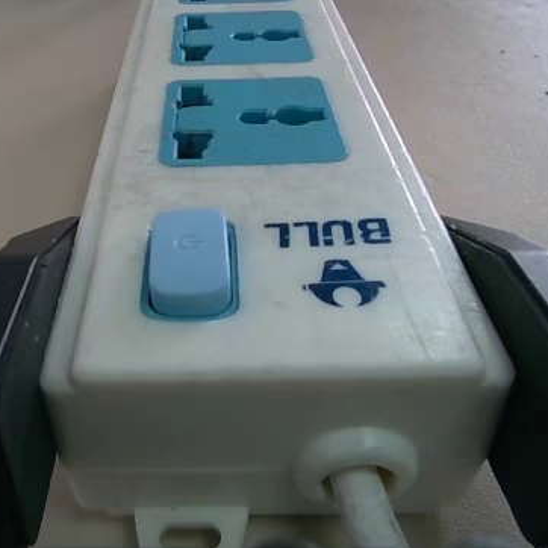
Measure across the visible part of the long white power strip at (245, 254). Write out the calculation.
Physical size ≈ 5.3 cm
Opposite edges: (71, 261), (451, 247)
Size in the image = sqrt((451 - 71)^2 + (261 - 247)^2) = 380 px
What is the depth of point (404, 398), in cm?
6.9
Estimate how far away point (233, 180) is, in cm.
9.9
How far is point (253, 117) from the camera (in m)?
0.12
